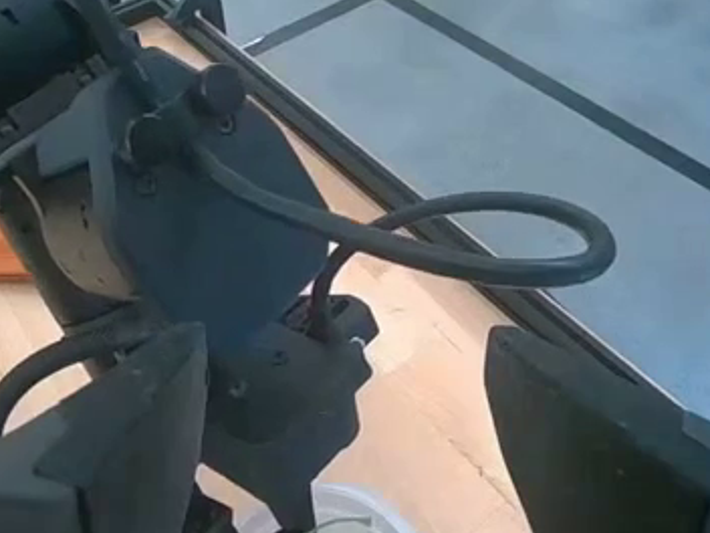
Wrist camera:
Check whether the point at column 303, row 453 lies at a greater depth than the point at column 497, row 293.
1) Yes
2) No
2
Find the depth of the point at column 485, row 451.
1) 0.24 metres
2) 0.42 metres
2
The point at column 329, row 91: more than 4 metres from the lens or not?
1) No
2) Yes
1
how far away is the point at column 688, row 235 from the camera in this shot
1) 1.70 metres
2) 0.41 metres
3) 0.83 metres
1
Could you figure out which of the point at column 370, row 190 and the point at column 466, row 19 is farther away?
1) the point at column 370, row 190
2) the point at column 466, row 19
2
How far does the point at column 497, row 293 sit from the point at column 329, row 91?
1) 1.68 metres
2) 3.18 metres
1
